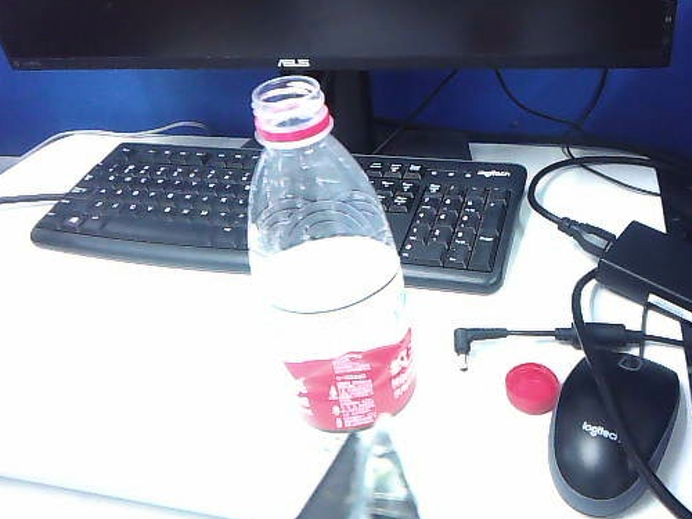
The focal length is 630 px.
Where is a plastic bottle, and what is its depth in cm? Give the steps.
Pixel: (332, 281)
Opposite edges: (251, 267), (393, 238)
Span in pixels = √((393 - 251)² + (267 - 238)²) = 145 px
True span ≈ 6.8 cm
Depth = focal length × true span / span in pixels = 630 × 6.8 / 145 = 29.5 cm
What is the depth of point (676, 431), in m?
0.367
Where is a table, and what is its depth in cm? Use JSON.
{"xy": [157, 337], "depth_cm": 47.7}
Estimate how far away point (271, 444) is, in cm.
38.6
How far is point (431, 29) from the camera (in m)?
0.505
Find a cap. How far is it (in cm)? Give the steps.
Pixel: (532, 388)
Opposite edges: (532, 363), (532, 414)
Span in pixels = 414 - 363 = 51 px
True span ≈ 3.3 cm
Depth = focal length × true span / span in pixels = 630 × 3.3 / 51 = 40.8 cm
